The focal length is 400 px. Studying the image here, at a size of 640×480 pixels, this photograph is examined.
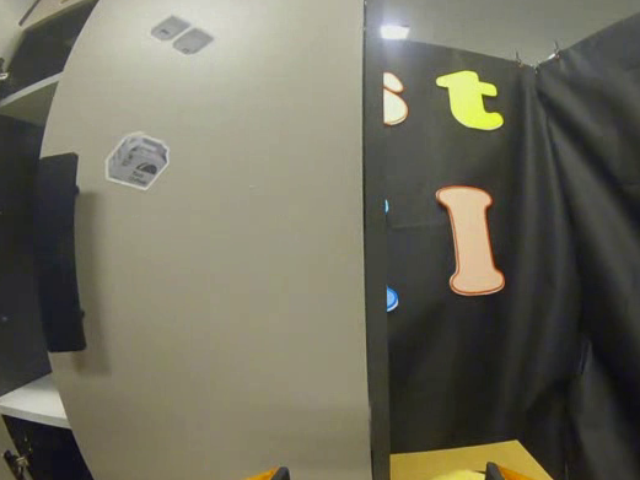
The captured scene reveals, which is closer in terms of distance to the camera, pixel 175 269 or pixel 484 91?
pixel 175 269

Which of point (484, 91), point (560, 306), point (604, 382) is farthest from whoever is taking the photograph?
point (484, 91)

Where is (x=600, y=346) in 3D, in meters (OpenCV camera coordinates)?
(0.708, 0.282, 0.780)

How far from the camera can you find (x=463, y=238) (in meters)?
0.96

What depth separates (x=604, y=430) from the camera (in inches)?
26.85

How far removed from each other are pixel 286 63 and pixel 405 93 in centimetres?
96.5

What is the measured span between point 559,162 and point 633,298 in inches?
22.03

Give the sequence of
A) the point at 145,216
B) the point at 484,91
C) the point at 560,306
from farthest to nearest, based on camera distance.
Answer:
the point at 484,91 → the point at 560,306 → the point at 145,216

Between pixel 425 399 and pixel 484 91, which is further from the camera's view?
pixel 484 91

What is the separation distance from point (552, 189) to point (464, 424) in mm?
820

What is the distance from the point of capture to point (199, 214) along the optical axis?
252 mm

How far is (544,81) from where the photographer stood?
45.14 inches

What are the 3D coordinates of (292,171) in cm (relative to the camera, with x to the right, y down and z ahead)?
(-2.0, -5.5, 27.1)

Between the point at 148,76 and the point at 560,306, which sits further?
the point at 560,306

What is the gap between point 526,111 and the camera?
1157 millimetres

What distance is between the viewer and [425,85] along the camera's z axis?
3.771 feet

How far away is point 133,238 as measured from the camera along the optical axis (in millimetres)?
239

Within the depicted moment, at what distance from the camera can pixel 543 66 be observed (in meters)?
1.16

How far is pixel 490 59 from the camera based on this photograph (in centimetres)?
126.4

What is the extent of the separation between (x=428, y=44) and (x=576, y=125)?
0.64 meters

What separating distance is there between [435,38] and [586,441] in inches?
63.86

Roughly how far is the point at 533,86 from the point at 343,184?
132.9 cm

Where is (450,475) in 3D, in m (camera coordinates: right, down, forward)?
(0.201, 0.430, 0.504)
